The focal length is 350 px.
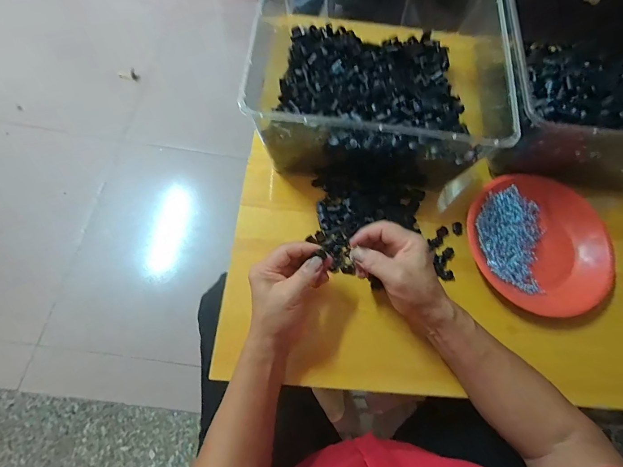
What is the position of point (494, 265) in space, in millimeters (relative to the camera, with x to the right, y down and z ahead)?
(243, 42, 453)

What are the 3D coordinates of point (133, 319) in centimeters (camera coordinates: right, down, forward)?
(-48.9, 23.7, 99.5)

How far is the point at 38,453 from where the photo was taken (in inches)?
31.80

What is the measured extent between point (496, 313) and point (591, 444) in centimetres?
15.5

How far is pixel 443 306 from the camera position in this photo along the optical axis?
1.162 ft

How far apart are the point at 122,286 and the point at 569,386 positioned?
3.511 ft

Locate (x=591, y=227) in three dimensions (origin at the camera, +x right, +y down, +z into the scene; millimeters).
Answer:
(389, -8, 467)

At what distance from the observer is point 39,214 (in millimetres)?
1043

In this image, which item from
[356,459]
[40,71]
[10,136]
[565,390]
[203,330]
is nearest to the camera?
[356,459]

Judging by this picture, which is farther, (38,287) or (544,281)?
(38,287)

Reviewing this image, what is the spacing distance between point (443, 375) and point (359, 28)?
531 mm

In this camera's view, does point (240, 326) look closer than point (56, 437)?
Yes

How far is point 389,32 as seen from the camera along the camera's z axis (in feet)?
1.852

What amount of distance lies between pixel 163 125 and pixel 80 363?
2.500 ft

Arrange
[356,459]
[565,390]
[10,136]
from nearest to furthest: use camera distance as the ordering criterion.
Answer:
[356,459], [565,390], [10,136]

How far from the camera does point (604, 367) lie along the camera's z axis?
430 millimetres

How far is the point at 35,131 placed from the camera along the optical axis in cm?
111.6

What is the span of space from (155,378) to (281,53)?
2.543ft

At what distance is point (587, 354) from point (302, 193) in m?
0.429

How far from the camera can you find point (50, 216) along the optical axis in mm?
1044

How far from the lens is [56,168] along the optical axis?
1.082m

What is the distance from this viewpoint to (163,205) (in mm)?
1212

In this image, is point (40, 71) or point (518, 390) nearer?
point (518, 390)
